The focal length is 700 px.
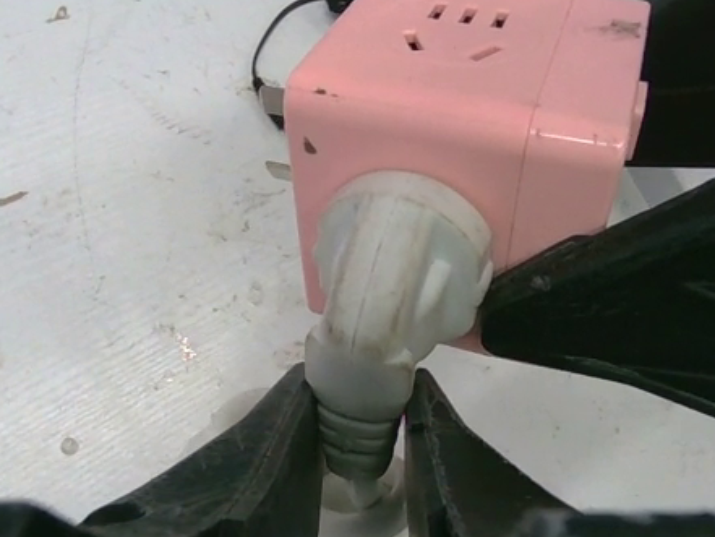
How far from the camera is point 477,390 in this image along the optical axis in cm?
33.3

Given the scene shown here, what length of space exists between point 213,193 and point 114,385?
0.097 m

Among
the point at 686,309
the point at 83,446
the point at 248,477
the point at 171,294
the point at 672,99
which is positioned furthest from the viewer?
the point at 171,294

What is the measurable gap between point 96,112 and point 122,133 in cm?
1.5

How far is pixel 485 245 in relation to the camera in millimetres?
123

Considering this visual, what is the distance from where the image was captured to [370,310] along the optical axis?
114 millimetres

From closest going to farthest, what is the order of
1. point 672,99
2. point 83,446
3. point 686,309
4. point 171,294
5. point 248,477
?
point 248,477, point 686,309, point 672,99, point 83,446, point 171,294

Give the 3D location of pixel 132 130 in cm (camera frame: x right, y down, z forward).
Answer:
(-10.3, -6.3, 33.0)

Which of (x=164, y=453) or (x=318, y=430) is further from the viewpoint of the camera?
(x=164, y=453)

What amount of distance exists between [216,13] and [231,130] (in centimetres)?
6.3

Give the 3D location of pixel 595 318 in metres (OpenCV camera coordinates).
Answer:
(0.041, 0.009, 0.119)

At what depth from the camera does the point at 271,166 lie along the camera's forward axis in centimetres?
34.0

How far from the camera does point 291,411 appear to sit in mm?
112

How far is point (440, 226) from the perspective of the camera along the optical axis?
11.8 centimetres

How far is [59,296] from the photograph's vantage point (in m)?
0.304

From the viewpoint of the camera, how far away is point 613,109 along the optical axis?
0.114 metres

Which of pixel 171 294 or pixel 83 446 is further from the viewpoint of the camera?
pixel 171 294

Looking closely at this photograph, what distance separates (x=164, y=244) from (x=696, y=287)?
0.833 feet

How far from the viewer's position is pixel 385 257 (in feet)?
0.379

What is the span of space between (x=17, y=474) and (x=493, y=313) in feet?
0.778

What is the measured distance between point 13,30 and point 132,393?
0.577 feet

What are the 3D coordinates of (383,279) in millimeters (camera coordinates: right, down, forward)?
(4, 2, 115)

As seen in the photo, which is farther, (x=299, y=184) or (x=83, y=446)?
(x=83, y=446)
